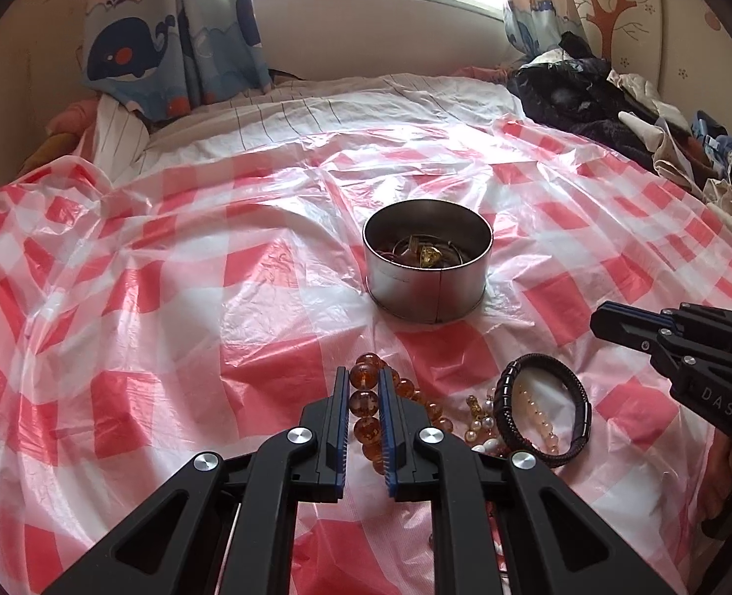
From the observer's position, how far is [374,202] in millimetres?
318

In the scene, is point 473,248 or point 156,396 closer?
point 156,396

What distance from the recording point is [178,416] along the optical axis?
0.136 meters

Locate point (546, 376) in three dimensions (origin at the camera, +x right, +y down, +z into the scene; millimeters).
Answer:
(119, 51, 170)

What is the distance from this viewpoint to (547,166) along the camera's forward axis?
1.231 ft

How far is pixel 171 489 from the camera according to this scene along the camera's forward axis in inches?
1.95

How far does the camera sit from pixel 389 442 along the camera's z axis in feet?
0.250

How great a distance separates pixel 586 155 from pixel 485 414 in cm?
55.0

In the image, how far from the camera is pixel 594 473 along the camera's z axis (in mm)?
118

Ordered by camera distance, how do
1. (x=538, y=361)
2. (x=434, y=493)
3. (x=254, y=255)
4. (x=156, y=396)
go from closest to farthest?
(x=434, y=493), (x=156, y=396), (x=538, y=361), (x=254, y=255)

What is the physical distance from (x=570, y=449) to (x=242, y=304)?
22.0 centimetres

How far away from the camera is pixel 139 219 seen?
297 mm

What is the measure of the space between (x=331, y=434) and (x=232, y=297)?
136 mm

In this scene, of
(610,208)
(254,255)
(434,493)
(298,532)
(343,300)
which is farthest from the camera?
(610,208)

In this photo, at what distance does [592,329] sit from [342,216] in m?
0.234

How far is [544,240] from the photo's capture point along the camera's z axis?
0.257 meters

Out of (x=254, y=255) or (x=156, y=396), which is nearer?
(x=156, y=396)

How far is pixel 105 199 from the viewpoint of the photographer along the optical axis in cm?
33.3

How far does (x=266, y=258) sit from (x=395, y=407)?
175 millimetres

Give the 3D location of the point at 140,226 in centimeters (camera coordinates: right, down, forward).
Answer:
(-26.2, -8.3, 27.8)

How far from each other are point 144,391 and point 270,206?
20.0 cm

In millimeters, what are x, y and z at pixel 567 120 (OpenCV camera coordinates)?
(525, -458, 565)

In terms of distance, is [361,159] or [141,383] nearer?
[141,383]
